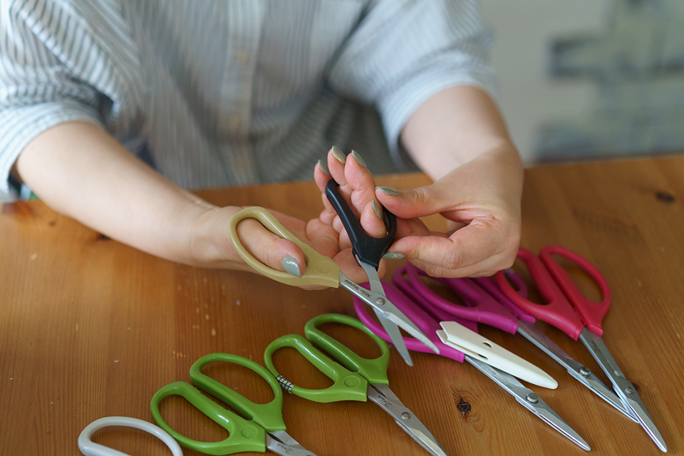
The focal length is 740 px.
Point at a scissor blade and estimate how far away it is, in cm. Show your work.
Position in the image: (529, 400)
Edge pixels: (467, 355), (589, 447)
Size in the image = √((589 − 467)² + (447 − 355)²) = 153 px
Actual size ≈ 8.5 cm
Depth = focal length × actual size / size in the image = 740 × 8.5 / 153 = 41.1 cm
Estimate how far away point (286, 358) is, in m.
0.44
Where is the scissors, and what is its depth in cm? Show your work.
Position in the image: (504, 320)
Edge pixels: (407, 264), (636, 420)
Size in the image = √((636 − 407)² + (420 − 264)²) = 277 px
Actual size ≈ 16.9 cm
Depth = focal length × actual size / size in the image = 740 × 16.9 / 277 = 45.1 cm
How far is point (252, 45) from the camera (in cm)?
60.0
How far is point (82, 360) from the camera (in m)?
0.43
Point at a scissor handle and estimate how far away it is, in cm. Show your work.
Position in the image: (469, 295)
Edge pixels: (395, 271), (517, 323)
Size in the image = √((517 − 395)² + (323 − 271)²) = 133 px
Actual size ≈ 8.2 cm
Depth = focal length × actual size / size in the image = 740 × 8.2 / 133 = 45.6 cm
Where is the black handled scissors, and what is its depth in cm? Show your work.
Position in the image: (370, 258)
Edge pixels: (333, 179), (411, 364)
Size in the image = √((411 − 333)² + (364 − 179)²) = 201 px
Actual size ≈ 11.5 cm
Depth = focal length × actual size / size in the image = 740 × 11.5 / 201 = 42.3 cm
